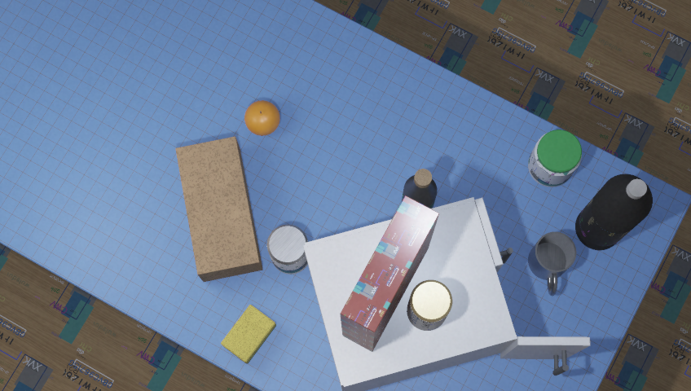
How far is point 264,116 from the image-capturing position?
2149 millimetres

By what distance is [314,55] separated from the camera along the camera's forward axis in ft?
7.36

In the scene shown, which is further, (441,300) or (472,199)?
(472,199)

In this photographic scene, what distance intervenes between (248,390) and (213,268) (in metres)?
0.76

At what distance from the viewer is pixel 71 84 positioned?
2.23m

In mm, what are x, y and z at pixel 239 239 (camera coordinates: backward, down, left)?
(-2072, 79, 193)

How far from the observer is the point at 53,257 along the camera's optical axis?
84.79 inches

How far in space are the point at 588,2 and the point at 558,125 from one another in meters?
0.34

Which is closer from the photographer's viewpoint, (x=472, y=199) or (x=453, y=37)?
(x=472, y=199)

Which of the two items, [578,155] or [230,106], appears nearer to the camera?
[578,155]

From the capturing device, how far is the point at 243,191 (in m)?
2.09

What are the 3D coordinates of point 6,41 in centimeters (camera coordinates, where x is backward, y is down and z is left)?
(-225.6, -30.5, 67.1)

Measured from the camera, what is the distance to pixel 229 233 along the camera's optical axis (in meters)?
2.08

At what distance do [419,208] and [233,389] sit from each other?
1.24 meters

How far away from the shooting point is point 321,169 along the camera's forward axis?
2.19 m

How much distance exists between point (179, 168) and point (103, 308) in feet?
2.65

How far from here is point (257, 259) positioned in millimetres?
2063
